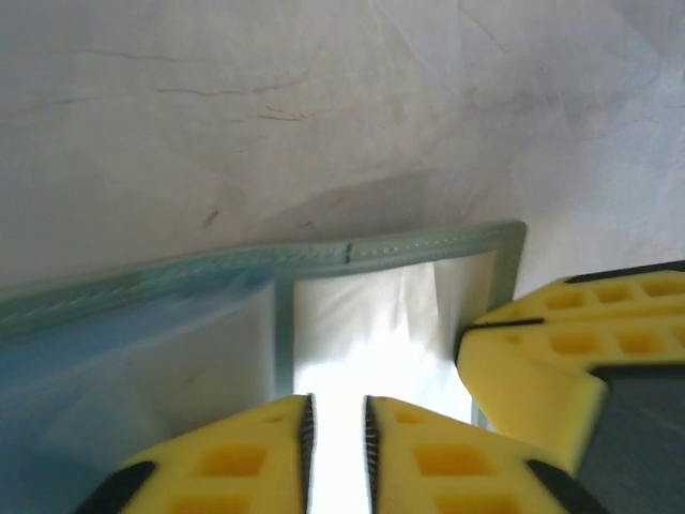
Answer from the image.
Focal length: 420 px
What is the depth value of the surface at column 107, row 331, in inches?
2.9 inches.

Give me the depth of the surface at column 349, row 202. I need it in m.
0.104 meters, roughly.

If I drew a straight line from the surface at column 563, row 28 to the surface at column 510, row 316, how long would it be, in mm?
Best guess: 99 millimeters.

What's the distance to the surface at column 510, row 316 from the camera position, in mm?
Approximately 117 millimeters.

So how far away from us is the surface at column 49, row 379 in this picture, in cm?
Looks like 6.9 centimeters.

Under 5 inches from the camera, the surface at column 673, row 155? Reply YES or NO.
NO

